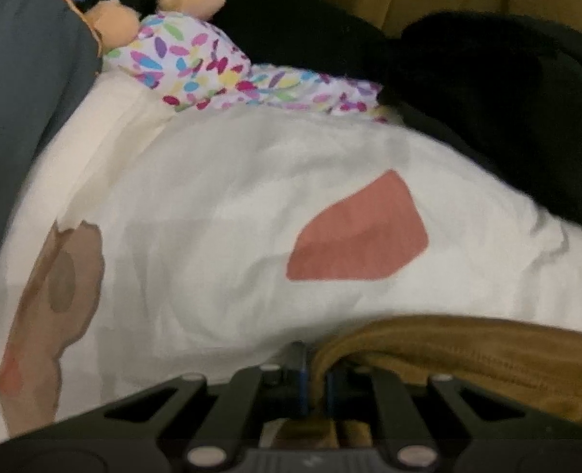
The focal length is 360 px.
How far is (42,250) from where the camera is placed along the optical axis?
172mm

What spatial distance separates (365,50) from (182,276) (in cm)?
26.9

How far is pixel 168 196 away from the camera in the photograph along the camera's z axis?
18.3 cm

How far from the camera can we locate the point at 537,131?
19.6 cm

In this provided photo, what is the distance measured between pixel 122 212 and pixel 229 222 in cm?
6.4

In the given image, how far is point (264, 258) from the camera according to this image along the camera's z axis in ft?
0.545

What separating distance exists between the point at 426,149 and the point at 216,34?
0.226 meters

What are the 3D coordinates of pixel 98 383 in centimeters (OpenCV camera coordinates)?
(-10.2, 7.4, 15.4)

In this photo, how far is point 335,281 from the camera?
162mm

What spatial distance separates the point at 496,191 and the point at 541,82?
0.285 feet

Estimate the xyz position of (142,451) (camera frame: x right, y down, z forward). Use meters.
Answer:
(-0.029, 0.040, 0.055)

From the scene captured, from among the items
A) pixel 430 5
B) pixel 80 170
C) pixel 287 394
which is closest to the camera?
pixel 287 394

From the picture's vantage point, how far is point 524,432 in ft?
0.176

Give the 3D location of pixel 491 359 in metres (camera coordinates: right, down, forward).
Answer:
(0.088, 0.053, 0.131)

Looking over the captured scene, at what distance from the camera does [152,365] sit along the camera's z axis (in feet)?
0.497

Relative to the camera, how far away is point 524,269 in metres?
0.195

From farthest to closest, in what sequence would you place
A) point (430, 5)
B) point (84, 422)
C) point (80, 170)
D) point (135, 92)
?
point (430, 5) → point (135, 92) → point (80, 170) → point (84, 422)

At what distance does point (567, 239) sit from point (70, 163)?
34.3 centimetres

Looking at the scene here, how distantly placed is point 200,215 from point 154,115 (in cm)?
10.3

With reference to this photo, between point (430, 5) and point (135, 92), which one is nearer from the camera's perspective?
point (135, 92)

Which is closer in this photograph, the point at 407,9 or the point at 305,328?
the point at 305,328

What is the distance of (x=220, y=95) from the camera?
28.4 cm

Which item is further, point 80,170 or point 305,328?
point 80,170
